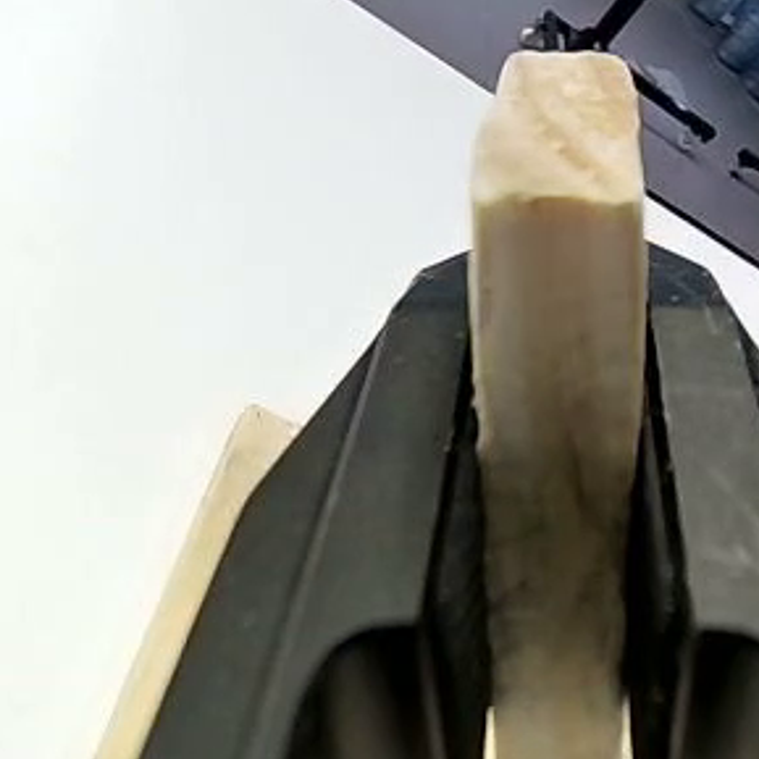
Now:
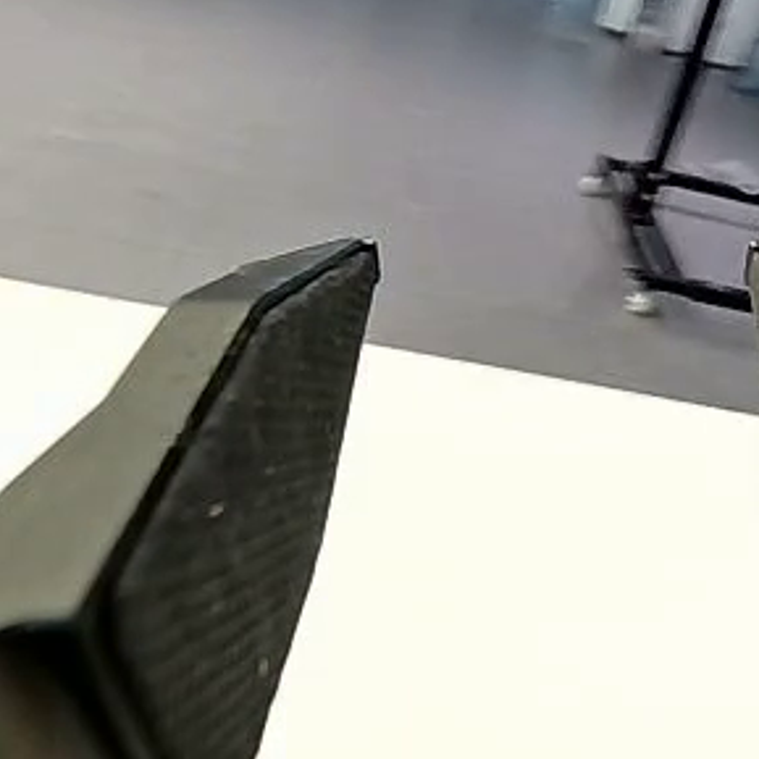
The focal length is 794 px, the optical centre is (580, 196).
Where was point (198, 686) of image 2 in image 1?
on the gripper
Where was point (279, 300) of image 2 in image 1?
on the gripper
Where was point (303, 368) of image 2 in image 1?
on the gripper
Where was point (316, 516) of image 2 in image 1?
on the gripper
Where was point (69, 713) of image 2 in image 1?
on the gripper
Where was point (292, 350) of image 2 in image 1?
on the gripper
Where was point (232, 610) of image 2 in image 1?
on the gripper
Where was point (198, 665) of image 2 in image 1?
on the gripper
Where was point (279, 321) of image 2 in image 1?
on the gripper
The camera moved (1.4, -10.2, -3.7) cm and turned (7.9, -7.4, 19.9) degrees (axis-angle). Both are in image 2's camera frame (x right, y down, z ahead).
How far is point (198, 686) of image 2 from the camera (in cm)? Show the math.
Match in image 1: it moves with the camera, so can't triangulate
Depth ≈ 5.9 cm
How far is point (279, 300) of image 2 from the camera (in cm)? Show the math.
Match in image 1: it moves with the camera, so can't triangulate
Depth ≈ 7.8 cm
